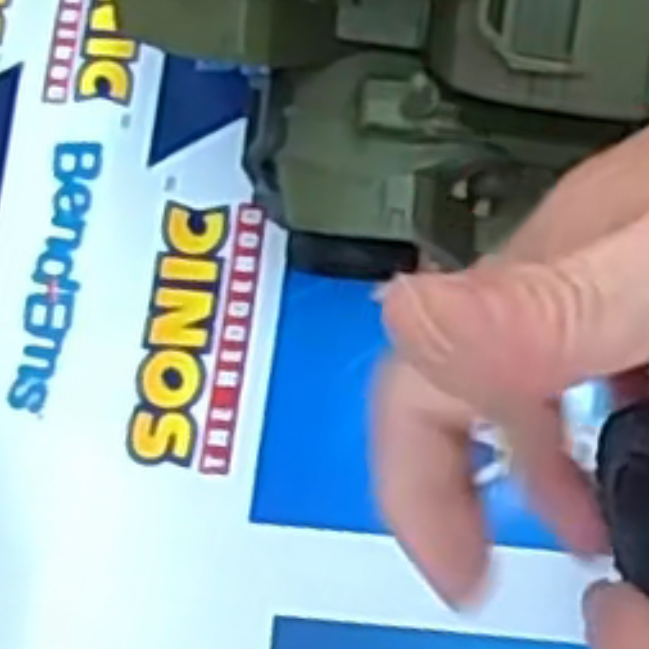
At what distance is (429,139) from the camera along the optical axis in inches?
17.77

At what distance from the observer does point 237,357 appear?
20.48 inches

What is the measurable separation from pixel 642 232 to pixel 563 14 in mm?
234

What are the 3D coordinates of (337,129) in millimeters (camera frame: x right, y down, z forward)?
(4, -61, 461)

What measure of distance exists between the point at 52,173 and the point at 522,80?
20.5cm

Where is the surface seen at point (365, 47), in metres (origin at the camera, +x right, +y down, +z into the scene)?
(0.013, -0.087, 0.461)

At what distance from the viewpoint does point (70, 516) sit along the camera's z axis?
1.690 ft

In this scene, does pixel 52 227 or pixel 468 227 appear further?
pixel 52 227

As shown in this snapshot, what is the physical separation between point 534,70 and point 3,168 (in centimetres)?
22.5

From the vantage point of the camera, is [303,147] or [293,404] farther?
[293,404]

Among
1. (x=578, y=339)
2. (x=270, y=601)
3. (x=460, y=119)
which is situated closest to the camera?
(x=578, y=339)

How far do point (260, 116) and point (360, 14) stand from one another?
4.6cm

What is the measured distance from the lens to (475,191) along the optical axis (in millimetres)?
483

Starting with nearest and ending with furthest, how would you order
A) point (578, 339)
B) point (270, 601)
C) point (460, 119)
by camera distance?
1. point (578, 339)
2. point (460, 119)
3. point (270, 601)

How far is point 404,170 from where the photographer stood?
0.456m

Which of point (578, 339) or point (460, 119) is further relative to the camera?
point (460, 119)

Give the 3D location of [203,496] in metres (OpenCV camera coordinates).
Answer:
(-0.040, 0.058, 0.508)

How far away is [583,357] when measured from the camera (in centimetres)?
20.4

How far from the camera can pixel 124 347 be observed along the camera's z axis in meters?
0.525

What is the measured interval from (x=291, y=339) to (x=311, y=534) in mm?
69

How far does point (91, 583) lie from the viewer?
51.0cm

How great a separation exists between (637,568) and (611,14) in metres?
0.200

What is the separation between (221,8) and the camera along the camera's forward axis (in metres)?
0.420
